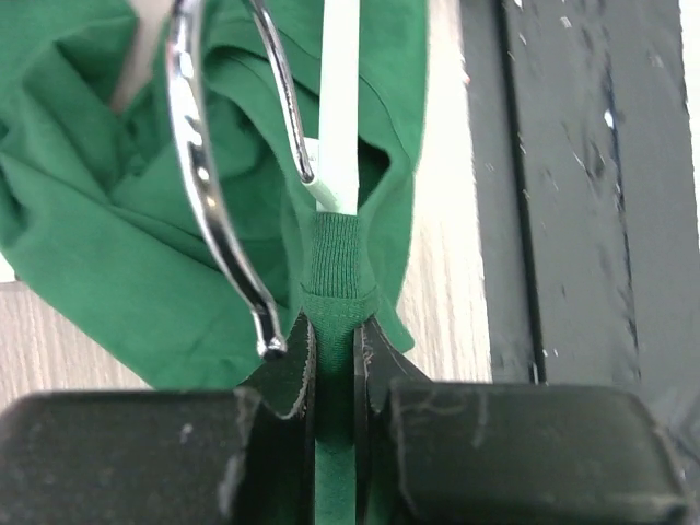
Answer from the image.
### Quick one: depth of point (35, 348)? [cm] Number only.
32.0

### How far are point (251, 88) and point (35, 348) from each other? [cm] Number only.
25.4

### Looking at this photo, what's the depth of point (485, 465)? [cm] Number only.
3.1

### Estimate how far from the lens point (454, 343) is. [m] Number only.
0.293

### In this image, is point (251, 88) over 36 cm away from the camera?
No.

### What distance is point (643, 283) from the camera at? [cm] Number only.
27.8

